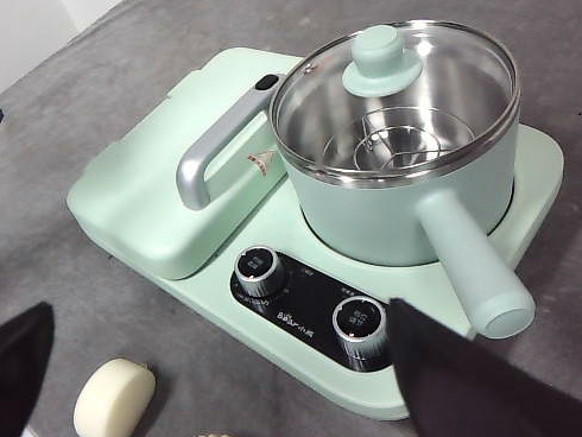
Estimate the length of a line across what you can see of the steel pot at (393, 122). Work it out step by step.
True span ≈ 17.3 cm
Edge pixels: (349, 255), (450, 22)
Span in pixels = √((450 − 349)² + (255 − 22)²) = 254 px
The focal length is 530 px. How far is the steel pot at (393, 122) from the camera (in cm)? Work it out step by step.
Distance from the camera = focal length × true span / span in pixels = 530 × 17.3 / 254 = 36.1 cm
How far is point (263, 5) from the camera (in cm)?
80.8
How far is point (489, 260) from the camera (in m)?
0.27
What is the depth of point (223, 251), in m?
0.43
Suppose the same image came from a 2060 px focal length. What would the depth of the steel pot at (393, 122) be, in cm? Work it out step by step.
Distance from the camera = focal length × true span / span in pixels = 2060 × 17.3 / 254 = 140.3 cm
